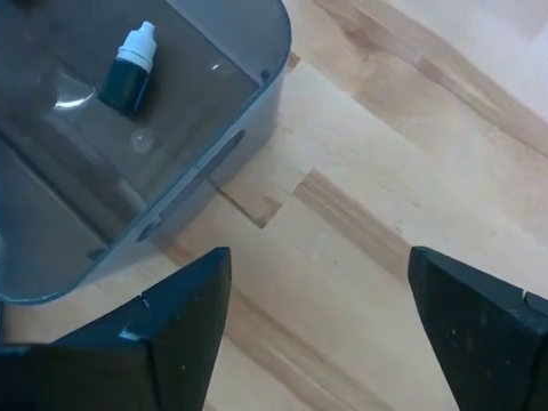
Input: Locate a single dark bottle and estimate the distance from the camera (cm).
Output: (x=130, y=71), 20 centimetres
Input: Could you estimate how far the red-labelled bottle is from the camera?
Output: I can't tell, because I don't see any red-labelled bottle.
